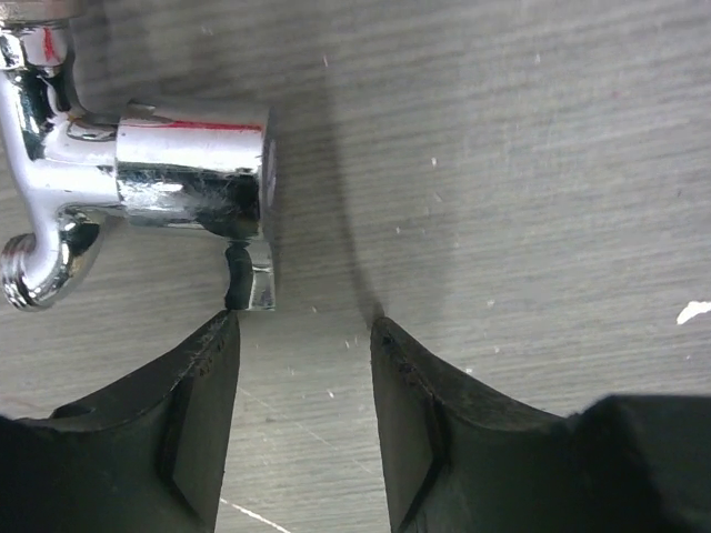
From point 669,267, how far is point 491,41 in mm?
86

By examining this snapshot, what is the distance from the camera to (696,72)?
122 millimetres

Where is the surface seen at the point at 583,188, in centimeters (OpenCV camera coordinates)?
(6.1, -2.1, 13.4)

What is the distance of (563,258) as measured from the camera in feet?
0.47

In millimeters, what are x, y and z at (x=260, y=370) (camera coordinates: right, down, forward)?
(-32, 35, 158)

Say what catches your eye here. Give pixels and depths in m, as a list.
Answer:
- silver faucet (173, 167): 0.093 m
- table (562, 167): 0.131 m

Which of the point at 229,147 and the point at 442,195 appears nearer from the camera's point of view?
the point at 229,147

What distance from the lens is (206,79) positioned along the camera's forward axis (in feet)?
0.37

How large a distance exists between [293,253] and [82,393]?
0.09 meters

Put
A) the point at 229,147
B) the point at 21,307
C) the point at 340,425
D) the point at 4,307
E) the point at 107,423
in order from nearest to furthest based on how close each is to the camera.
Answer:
the point at 107,423, the point at 229,147, the point at 21,307, the point at 4,307, the point at 340,425

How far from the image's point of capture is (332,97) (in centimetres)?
11.8

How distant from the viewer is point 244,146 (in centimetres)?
9.4

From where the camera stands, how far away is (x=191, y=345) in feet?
0.36

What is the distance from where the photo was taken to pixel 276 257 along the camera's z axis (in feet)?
0.45

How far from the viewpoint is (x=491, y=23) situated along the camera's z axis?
113 millimetres

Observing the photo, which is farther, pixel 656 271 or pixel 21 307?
pixel 656 271

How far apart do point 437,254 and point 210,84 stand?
3.01 inches
